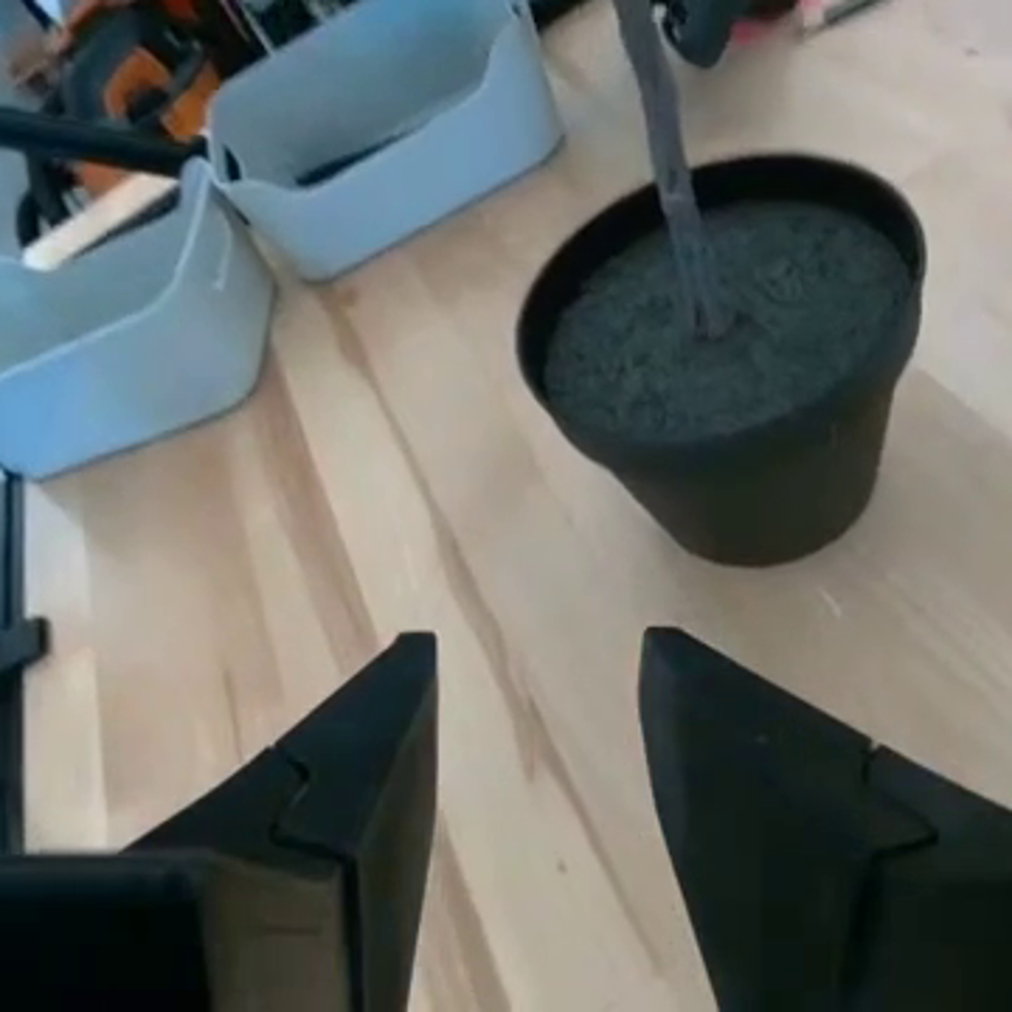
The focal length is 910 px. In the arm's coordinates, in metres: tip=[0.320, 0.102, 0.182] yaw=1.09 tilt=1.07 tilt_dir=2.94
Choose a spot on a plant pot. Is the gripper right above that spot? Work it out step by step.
Plant pot: at (726, 355)
Spot straight below the gripper: (806, 962)
Offset right in the image ~ 0.024 m, ignoring height (the point only appears left of the landing spot because of the viewpoint)
Offset up in the image ~ 0.151 m
Image right, in the arm's axes = (cos(yaw), sin(yaw)) = (cos(1.09), sin(1.09)) = (0.462, 0.887)
Image up, in the arm's axes = (-sin(yaw), cos(yaw)) = (-0.887, 0.462)
Move = offset right * image right + offset up * image up = 0.024 * (0.462, 0.887) + 0.151 * (-0.887, 0.462) = (-0.123, 0.091) m
Target = tip + move = (0.320, 0.102) + (-0.123, 0.091) = (0.197, 0.193) m
Length of the move = sqrt((-0.123)**2 + 0.091**2) = 0.153 m
Lined up (within 0.02 m)? 0.153 >= 0.02, so no
